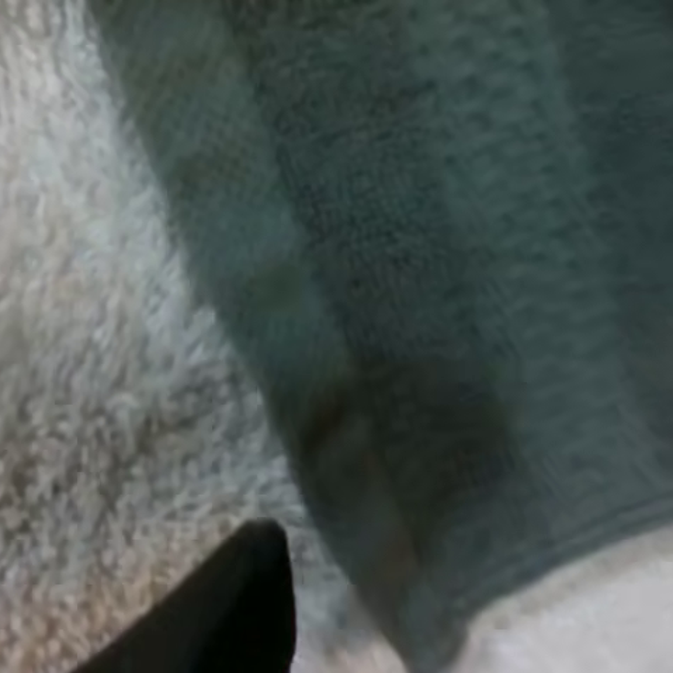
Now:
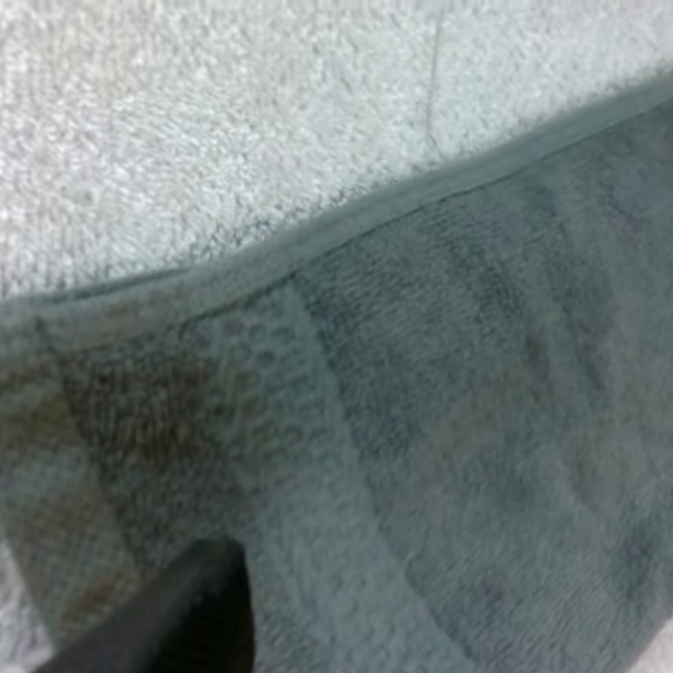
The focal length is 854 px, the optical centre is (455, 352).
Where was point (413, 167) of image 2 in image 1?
out of view
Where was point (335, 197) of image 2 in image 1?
out of view
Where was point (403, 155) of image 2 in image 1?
out of view
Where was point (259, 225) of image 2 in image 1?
out of view
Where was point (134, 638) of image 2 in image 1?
on the gripper
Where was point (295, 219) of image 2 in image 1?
out of view
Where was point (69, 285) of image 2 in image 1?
out of view
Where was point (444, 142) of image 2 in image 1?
out of view
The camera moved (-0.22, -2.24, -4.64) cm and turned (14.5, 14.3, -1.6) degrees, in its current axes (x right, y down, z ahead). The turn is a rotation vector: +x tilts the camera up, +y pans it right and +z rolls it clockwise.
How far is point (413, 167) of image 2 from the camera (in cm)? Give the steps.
Same point in image 1: out of view, so can't triangulate
Depth: about 20.3 cm
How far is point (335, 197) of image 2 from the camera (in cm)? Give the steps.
Same point in image 1: out of view, so can't triangulate
Depth: about 18.8 cm
